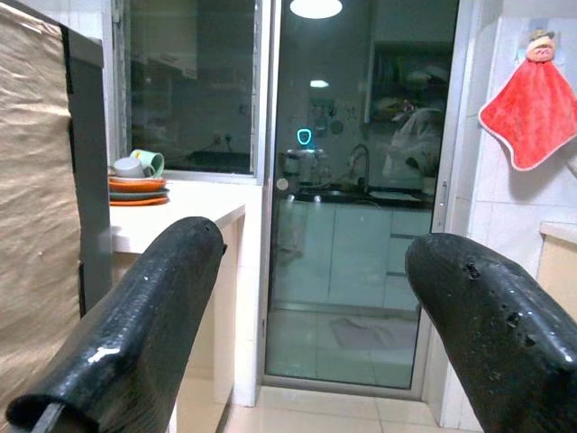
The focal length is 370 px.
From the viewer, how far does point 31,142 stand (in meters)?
0.40

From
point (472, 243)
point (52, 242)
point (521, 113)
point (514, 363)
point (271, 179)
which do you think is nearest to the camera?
point (514, 363)

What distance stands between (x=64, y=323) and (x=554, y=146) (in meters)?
1.08

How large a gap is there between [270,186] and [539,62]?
79.7 centimetres

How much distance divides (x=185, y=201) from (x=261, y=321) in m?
0.48

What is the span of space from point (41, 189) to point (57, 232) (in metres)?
0.06

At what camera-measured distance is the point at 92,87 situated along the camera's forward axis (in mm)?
500

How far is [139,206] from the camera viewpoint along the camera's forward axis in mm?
947

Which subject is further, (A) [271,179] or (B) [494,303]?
(A) [271,179]

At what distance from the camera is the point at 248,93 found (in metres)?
1.13

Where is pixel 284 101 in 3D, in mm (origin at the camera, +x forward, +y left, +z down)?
(1171, 2, -354)

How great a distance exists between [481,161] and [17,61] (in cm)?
104.5

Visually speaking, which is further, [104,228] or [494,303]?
[104,228]

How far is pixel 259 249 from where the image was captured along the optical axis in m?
1.15

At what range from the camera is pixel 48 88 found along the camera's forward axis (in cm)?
42.1

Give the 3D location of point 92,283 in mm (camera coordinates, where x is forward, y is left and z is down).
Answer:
(515, 271, 101)

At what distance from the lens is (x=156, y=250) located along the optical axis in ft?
0.25

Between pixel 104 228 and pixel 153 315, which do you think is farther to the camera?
pixel 104 228

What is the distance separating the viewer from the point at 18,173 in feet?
1.27

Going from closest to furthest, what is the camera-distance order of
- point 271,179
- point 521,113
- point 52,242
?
1. point 52,242
2. point 521,113
3. point 271,179

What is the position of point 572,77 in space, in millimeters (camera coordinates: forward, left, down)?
(927, -734, -344)

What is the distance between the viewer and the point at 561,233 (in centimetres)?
101.0

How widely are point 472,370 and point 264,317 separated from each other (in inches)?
48.70
